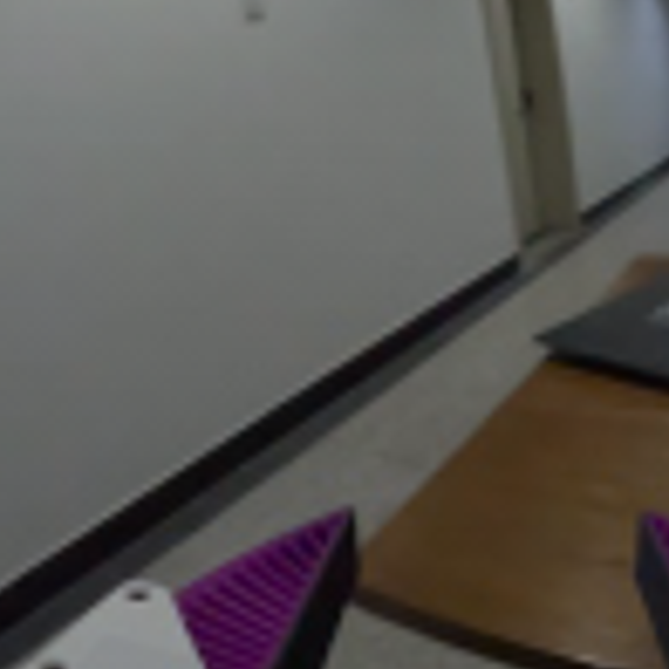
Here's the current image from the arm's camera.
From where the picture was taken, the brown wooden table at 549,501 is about 0.39 metres away.
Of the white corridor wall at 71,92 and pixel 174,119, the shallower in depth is the white corridor wall at 71,92.
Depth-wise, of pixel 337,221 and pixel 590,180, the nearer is pixel 337,221.
